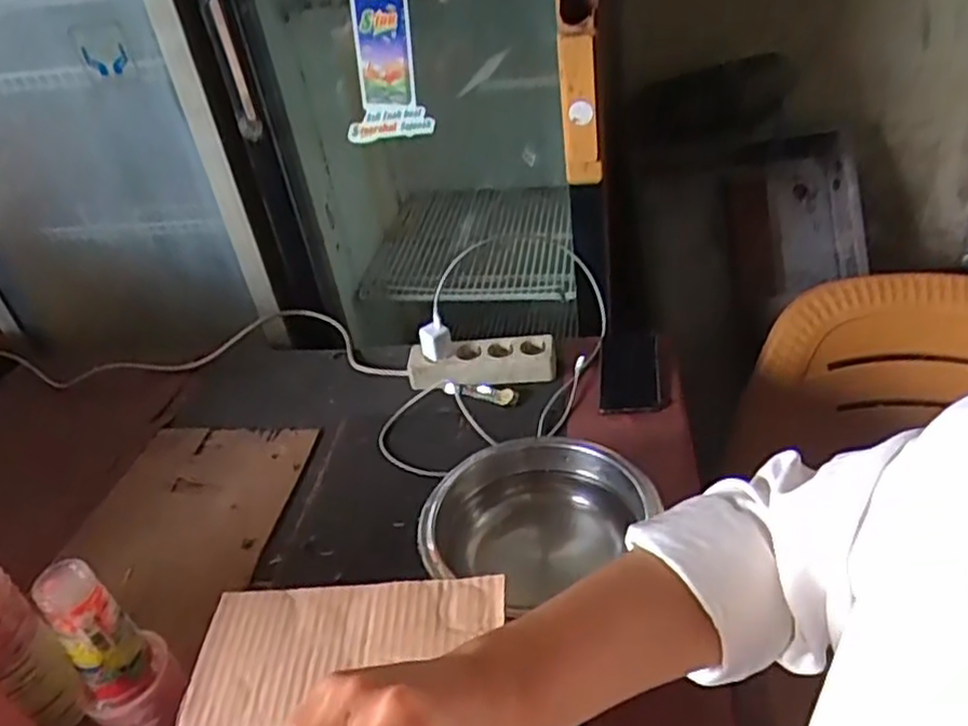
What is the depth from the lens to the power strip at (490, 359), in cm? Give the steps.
Opposite edges: (406, 368), (556, 358)
True size across the view ≈ 20.3 cm
Size in pixels = √((556 − 406)² + (368 − 358)²) = 150 px
Focal length ≈ 740 px
Depth = focal length × true size / size in pixels = 740 × 20.3 / 150 = 100.1 cm
